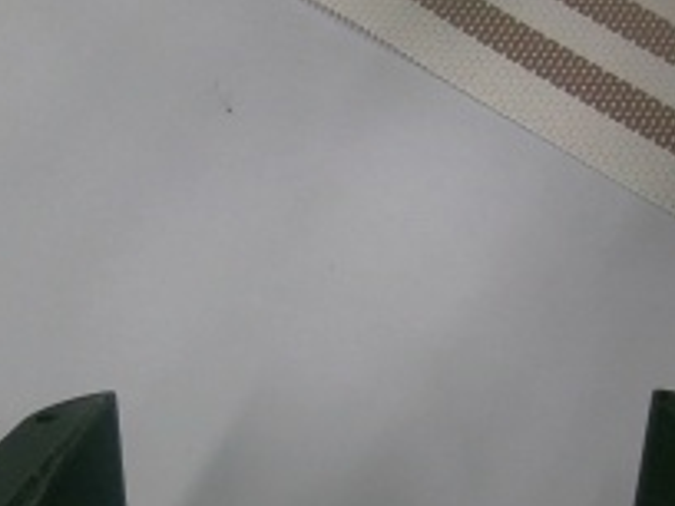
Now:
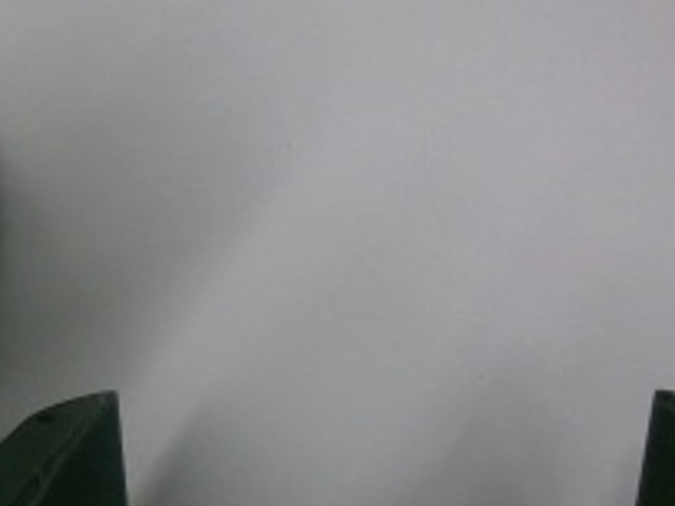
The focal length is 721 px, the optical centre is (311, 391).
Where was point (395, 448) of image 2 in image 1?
out of view
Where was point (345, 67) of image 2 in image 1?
out of view
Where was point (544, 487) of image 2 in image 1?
out of view
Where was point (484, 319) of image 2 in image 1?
out of view
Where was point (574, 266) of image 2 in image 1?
out of view
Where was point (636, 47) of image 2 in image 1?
out of view
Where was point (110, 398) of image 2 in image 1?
on the gripper
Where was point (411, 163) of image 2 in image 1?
out of view
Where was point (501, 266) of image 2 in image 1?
out of view
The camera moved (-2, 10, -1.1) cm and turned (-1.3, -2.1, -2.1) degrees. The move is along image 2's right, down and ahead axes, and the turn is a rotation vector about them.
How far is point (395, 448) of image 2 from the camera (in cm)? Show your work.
Same point in image 1: out of view, so can't triangulate
Depth by eye: about 12.2 cm
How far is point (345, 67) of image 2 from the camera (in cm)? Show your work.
Same point in image 1: out of view, so can't triangulate
Depth by eye: about 14.0 cm
